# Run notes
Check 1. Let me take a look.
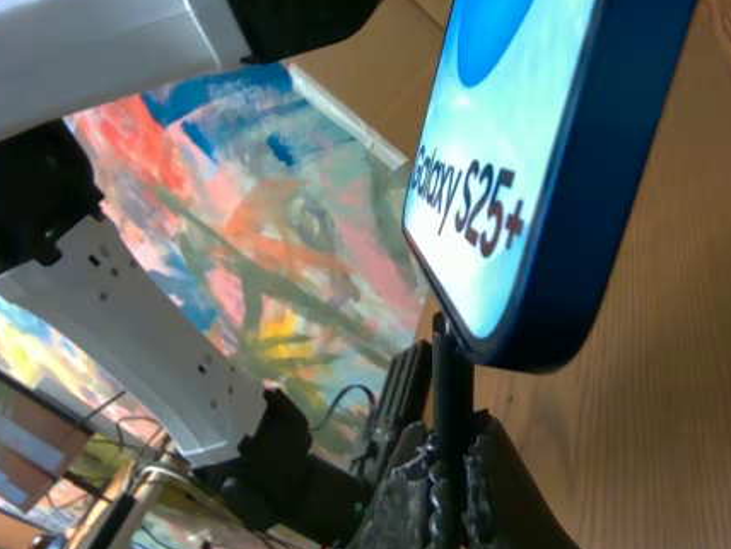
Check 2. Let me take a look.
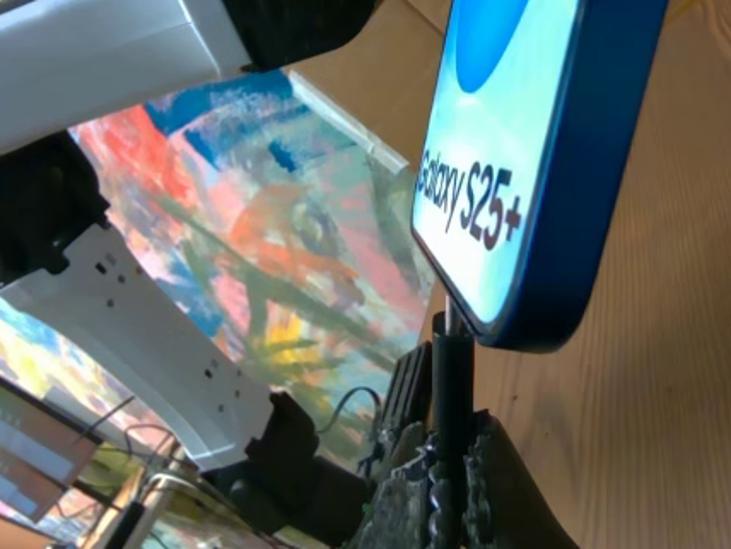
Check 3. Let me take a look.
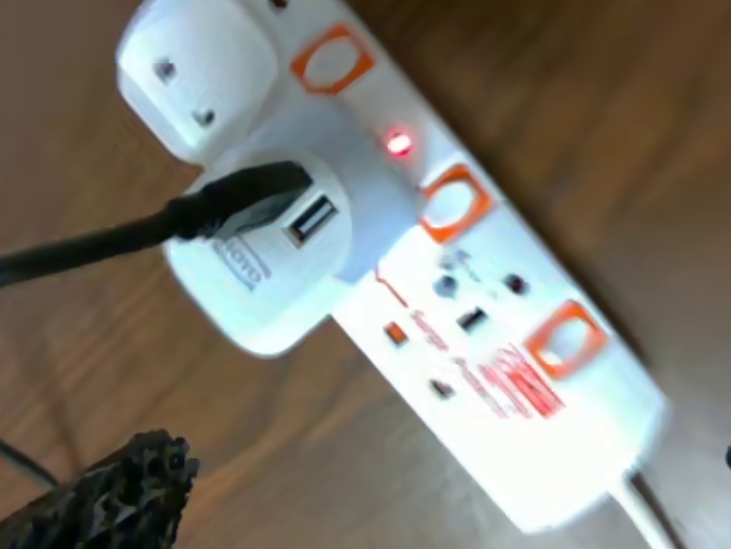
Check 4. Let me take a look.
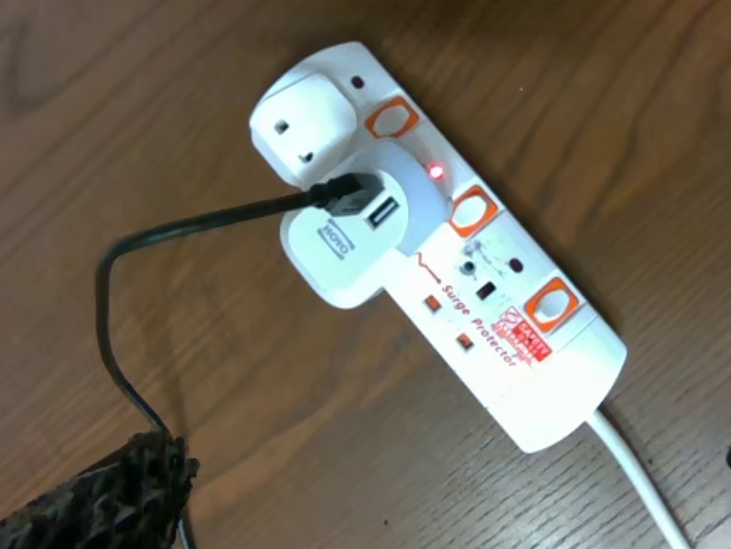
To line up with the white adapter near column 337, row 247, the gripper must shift left.
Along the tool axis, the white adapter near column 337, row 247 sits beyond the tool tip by 0.133 meters.
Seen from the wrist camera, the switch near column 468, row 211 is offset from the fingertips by 0.013 meters to the right.
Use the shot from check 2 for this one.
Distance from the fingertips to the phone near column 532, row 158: 0.063 meters.
